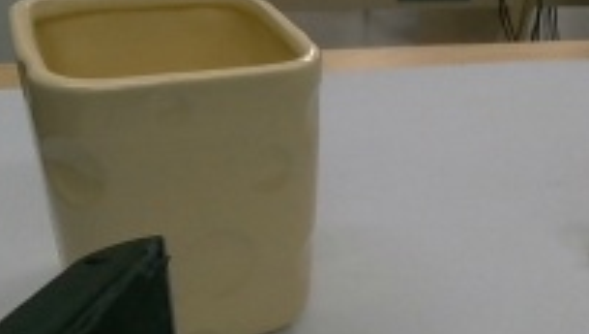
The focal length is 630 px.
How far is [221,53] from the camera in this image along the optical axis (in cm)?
25.1

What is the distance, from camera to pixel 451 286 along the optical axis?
0.883ft

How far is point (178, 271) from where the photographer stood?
20.3 cm

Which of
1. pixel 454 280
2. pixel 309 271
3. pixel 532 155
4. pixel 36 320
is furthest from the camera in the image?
pixel 532 155

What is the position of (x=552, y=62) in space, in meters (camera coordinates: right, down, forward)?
(0.216, -0.088, 0.512)

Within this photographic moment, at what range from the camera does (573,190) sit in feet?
1.113

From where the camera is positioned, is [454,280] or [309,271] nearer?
[309,271]

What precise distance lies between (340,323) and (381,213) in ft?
0.268

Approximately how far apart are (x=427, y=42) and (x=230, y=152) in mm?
1539

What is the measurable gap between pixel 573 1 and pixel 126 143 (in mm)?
1760

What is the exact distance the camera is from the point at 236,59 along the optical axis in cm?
24.9

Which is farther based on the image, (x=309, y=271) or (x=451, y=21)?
(x=451, y=21)

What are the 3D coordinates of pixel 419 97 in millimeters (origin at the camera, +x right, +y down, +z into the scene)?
(88, -48, 438)

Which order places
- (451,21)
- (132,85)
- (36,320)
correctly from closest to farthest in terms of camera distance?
(36,320)
(132,85)
(451,21)

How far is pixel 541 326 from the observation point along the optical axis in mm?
246

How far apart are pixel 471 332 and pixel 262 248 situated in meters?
0.096

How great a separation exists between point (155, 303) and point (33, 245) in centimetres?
22.3

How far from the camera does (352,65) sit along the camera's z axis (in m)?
0.515

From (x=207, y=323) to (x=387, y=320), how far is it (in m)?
0.075

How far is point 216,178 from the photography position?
0.192m

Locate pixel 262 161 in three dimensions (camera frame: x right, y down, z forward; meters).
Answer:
(-0.009, -0.001, 0.195)

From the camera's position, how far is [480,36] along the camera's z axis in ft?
5.469

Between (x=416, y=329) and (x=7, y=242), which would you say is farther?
(x=7, y=242)
